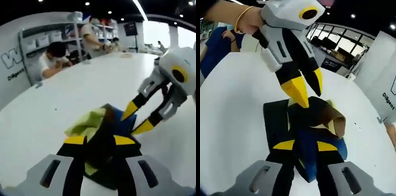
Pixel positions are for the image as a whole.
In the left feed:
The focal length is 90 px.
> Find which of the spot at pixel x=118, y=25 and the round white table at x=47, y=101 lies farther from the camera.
The spot at pixel x=118, y=25 is farther.
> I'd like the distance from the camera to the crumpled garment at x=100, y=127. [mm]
Around 132 mm.
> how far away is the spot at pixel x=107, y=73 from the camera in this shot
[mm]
It's roughly 599 mm from the lens.
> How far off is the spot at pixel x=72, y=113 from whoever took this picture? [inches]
12.1 in or so.
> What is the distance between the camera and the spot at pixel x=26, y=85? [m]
It's roughly 1.775 m from the lens.
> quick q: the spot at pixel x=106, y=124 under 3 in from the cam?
Nope
